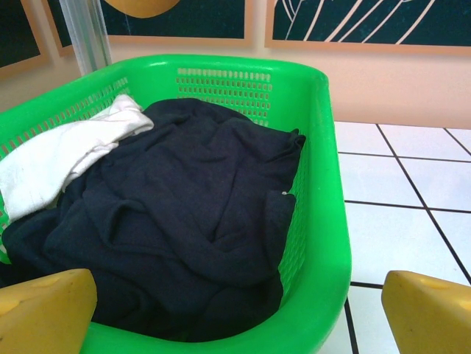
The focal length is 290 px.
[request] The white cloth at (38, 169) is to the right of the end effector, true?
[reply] no
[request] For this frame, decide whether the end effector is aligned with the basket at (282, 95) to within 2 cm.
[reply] no
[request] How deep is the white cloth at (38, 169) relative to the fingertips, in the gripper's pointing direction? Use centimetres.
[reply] 13.1 cm
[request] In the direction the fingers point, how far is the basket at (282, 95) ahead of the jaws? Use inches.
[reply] 11.9 in
